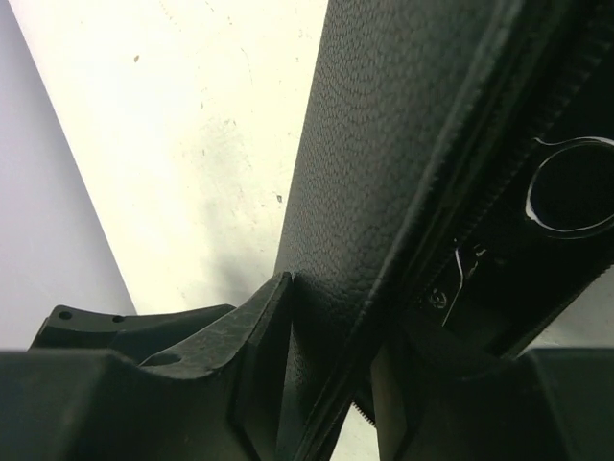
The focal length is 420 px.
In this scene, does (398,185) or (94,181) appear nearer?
(398,185)

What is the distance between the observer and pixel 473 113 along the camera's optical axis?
5.8 cm

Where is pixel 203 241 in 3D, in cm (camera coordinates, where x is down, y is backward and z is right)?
(0.9, -34.5, -8.3)

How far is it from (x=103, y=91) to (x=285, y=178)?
29.7cm

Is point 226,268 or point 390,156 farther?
point 226,268

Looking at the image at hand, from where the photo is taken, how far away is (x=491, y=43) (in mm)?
53

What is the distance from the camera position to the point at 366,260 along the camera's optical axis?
0.088m

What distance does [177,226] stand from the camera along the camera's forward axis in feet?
1.259

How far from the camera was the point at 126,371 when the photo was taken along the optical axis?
38mm

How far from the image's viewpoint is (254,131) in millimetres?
229

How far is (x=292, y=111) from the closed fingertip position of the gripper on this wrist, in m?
0.089

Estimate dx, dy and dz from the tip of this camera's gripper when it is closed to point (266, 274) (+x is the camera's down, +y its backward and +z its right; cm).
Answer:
(1.1, -12.8, -3.4)

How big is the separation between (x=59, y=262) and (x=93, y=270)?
5.0 centimetres

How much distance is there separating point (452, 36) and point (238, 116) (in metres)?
0.187

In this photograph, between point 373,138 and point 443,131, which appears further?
point 373,138

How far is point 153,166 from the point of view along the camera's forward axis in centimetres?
37.8

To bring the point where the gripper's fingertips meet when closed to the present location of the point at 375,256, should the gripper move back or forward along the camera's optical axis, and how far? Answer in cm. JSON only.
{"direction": "back", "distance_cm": 6.6}

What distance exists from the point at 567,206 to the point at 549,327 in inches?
1.81

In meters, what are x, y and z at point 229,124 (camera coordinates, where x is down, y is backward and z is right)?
(-0.062, -0.248, -0.045)

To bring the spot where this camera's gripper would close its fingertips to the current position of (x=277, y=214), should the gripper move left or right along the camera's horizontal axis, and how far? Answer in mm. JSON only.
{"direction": "left", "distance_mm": 24}

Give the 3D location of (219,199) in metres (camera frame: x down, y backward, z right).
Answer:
(-0.022, -0.295, -0.061)

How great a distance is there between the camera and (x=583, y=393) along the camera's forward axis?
0.030 meters

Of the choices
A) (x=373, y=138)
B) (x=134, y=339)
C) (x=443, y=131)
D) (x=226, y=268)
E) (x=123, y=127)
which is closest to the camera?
(x=443, y=131)

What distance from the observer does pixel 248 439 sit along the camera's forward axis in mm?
74

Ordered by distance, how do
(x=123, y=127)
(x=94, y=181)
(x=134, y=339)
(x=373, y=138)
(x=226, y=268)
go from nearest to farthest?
(x=373, y=138) < (x=134, y=339) < (x=226, y=268) < (x=123, y=127) < (x=94, y=181)

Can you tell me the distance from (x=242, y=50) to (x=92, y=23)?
245mm

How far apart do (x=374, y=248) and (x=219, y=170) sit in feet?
0.696
